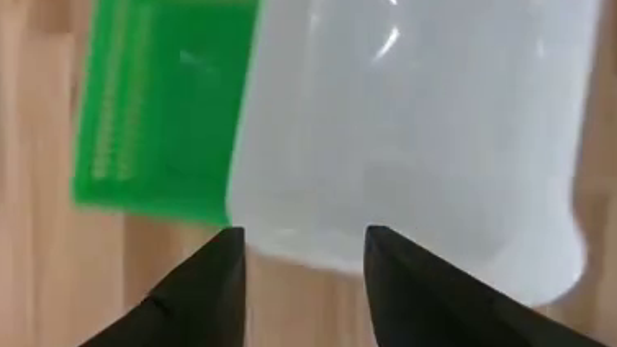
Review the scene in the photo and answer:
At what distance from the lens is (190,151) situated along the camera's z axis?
349 millimetres

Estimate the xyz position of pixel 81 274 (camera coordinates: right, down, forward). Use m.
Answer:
(-0.160, 0.071, 0.360)

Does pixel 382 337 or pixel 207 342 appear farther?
pixel 382 337

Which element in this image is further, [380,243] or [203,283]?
[380,243]

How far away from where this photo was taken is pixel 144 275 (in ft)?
1.158

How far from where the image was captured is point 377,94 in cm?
28.2

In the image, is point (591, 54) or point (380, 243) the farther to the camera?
point (591, 54)

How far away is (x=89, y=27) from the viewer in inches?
14.27

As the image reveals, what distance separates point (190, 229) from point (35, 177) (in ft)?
0.409

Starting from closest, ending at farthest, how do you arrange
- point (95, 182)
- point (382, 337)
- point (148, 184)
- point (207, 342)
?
point (207, 342), point (382, 337), point (95, 182), point (148, 184)

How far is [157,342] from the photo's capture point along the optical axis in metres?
0.059

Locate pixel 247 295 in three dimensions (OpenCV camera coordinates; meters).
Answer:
(-0.040, 0.079, 0.343)

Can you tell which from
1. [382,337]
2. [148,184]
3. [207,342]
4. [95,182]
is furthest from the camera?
[148,184]

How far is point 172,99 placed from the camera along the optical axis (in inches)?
13.85

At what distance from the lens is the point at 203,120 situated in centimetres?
34.9

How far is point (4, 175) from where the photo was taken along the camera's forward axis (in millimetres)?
370

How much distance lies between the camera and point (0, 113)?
372 millimetres

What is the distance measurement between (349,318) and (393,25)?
0.177 meters

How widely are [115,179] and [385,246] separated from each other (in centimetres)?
26.0

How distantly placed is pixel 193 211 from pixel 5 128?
18.2 centimetres

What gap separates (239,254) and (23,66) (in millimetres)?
354

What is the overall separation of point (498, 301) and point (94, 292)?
13.31 inches

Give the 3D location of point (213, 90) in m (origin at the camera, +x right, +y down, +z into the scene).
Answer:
(-0.064, -0.055, 0.348)
